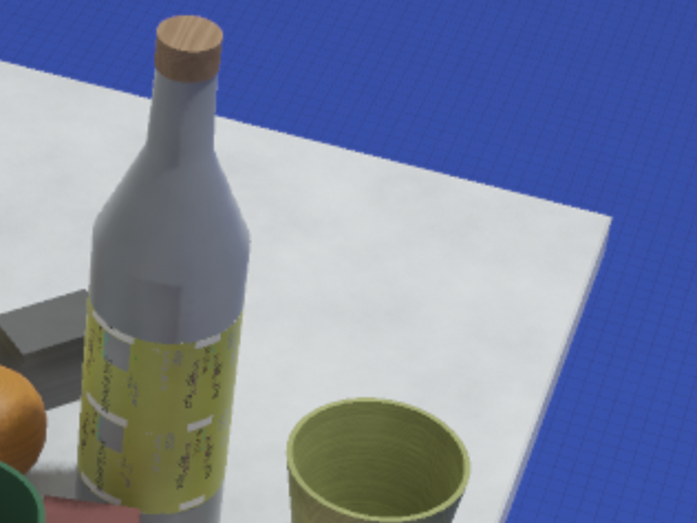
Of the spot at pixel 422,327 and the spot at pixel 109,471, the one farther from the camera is the spot at pixel 422,327.
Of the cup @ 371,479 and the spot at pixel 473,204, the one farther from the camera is the spot at pixel 473,204.
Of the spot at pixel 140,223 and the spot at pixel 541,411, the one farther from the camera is the spot at pixel 541,411.
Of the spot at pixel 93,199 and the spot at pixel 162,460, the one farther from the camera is the spot at pixel 93,199.
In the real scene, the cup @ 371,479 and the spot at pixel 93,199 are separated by 0.3m, point to point.
